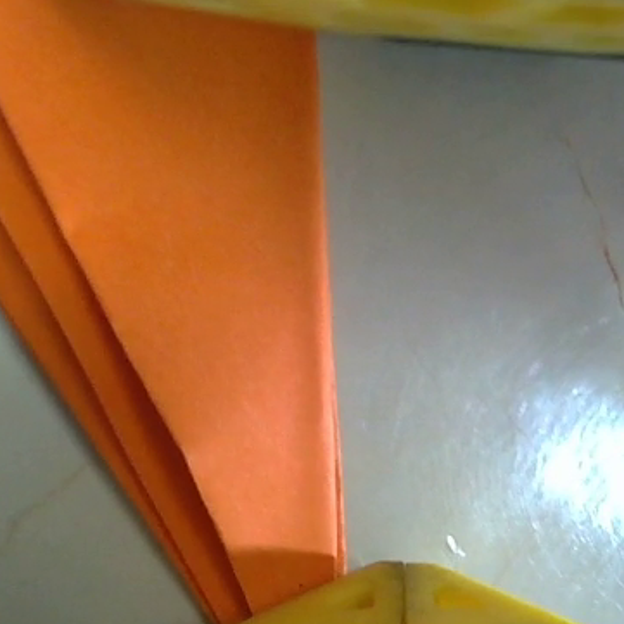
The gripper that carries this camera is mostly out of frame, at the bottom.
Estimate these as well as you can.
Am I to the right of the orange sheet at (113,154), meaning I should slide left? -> Yes.
